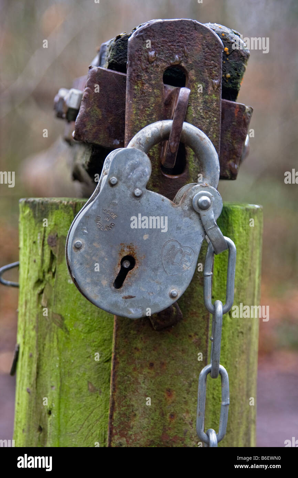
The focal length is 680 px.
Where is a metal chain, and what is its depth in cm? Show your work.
Pixel: (215, 347)
Edges: (209, 446), (225, 238)
Span in pixels = sqrt((225 - 209)^2 + (446 - 238)^2) = 209 px
Actual span ≈ 12.2 cm
Distance from the camera = focal length * actual span / span in pixels = 680 * 12.2 / 209 = 39.7 cm
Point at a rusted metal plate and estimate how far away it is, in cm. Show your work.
Pixel: (114, 118)
Edges: (82, 105), (244, 138)
Span in pixels = sqrt((244 - 82)^2 + (138 - 105)^2) = 165 px
Actual span ≈ 10.9 cm
Distance from the camera = focal length * actual span / span in pixels = 680 * 10.9 / 165 = 44.9 cm
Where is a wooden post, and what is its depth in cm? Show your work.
Pixel: (89, 338)
Edges: (18, 338), (255, 359)
Span in pixels = sqrt((255 - 18)^2 + (359 - 338)^2) = 238 px
Actual span ≈ 16.5 cm
Distance from the camera = focal length * actual span / span in pixels = 680 * 16.5 / 238 = 47.1 cm
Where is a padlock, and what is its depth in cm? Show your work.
Pixel: (143, 229)
Edges: (103, 307), (195, 127)
Span in pixels = sqrt((195 - 103)^2 + (307 - 127)^2) = 202 px
Actual span ≈ 11.7 cm
Distance from the camera = focal length * actual span / span in pixels = 680 * 11.7 / 202 = 39.4 cm
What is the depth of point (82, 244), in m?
0.383
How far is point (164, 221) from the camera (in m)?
0.393
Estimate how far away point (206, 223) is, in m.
0.395
